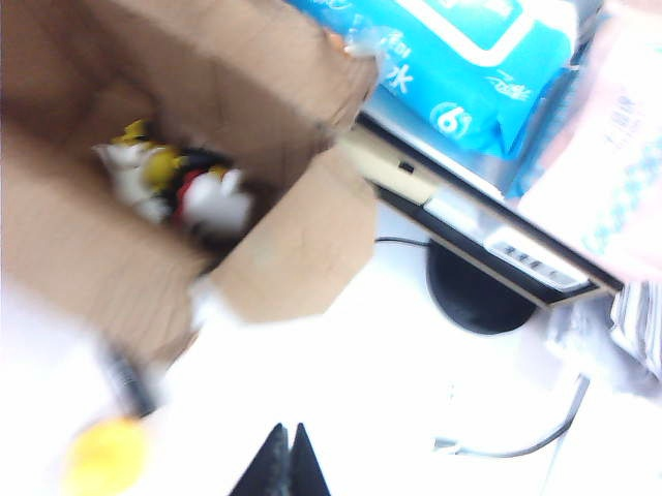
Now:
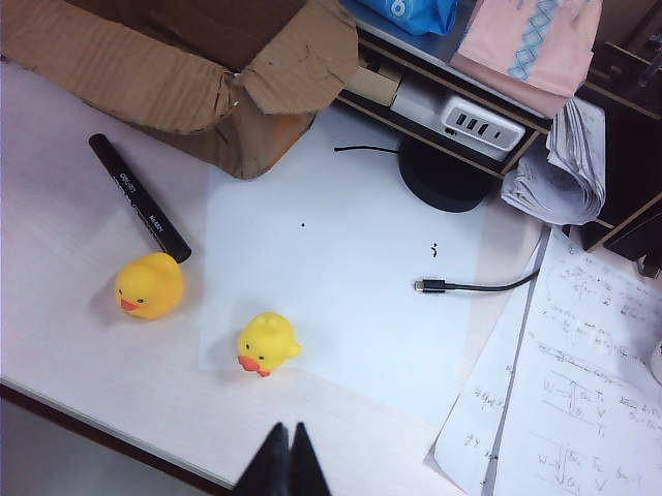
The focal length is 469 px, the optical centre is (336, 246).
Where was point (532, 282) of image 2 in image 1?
[560, 439]
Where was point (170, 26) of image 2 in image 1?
[156, 93]
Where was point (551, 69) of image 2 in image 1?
[640, 242]
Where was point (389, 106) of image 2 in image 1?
[421, 206]
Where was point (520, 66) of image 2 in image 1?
[600, 234]
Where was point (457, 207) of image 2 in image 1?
[488, 328]
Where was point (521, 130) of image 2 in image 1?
[583, 279]
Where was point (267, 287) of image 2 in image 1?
[244, 449]
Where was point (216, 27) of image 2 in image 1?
[209, 115]
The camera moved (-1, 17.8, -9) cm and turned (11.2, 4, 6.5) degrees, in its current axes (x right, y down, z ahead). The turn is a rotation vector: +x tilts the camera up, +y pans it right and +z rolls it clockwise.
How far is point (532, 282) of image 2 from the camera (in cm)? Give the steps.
In image 1: (560, 439)
Lens distortion: small
Corrected for the turn = (560, 439) rotated by (-11.2, -4, -6.5) degrees = (568, 520)
Disparity in y = 520 - 282 = 238 px
Pixels from centre = 520 - 246 = 274 px
Depth = (focal length * move down - pixels from centre * move ahead) / disparity = (469 * 17.8 - 274 * (-9)) / 238 = (8348.2 - (-2466)) / 238 = 10814.2 / 238 = 45.4 cm
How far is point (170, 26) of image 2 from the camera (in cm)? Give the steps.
In image 1: (156, 93)
Lens distortion: small
Corrected for the turn = (156, 93) rotated by (-11.2, -4, -6.5) degrees = (114, 209)
Disparity in y = 209 - 26 = 183 px
Pixels from centre = 209 - 246 = -37 px
Depth = (focal length * move down - pixels from centre * move ahead) / disparity = (469 * 17.8 - (-37) * (-9)) / 183 = (8348.2 - 333) / 183 = 8015.2 / 183 = 43.8 cm
